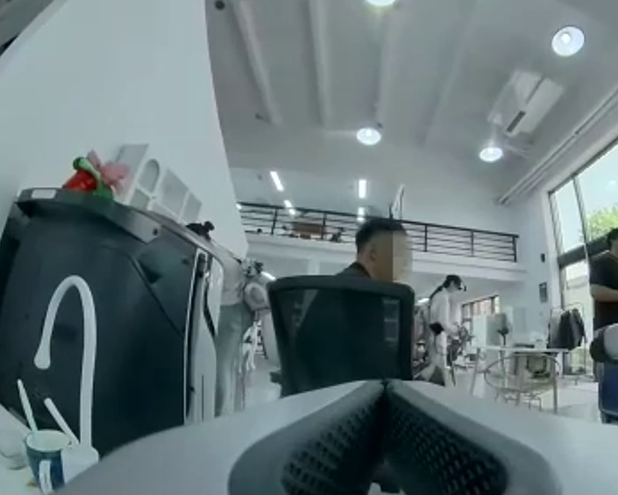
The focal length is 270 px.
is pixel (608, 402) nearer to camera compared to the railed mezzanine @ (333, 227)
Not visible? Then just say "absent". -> yes
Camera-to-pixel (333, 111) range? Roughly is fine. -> 6.2 m
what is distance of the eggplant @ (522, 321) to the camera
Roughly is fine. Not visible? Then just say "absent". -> absent
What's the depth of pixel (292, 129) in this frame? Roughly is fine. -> 6.8 m
